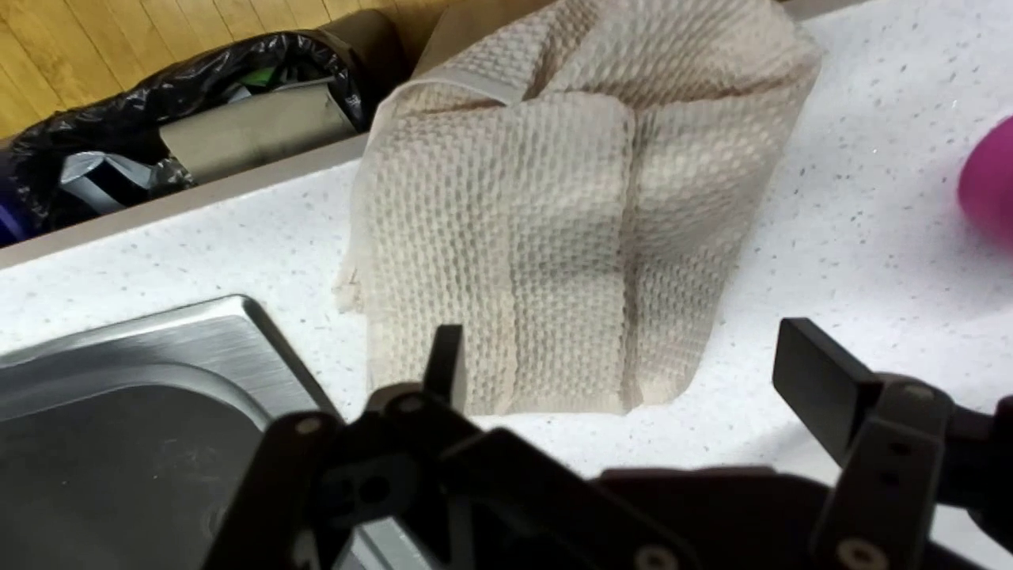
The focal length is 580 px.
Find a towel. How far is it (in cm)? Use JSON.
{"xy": [571, 155], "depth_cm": 19.3}
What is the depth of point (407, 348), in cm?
23.5
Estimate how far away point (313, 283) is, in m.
0.259
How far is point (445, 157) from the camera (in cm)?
19.6
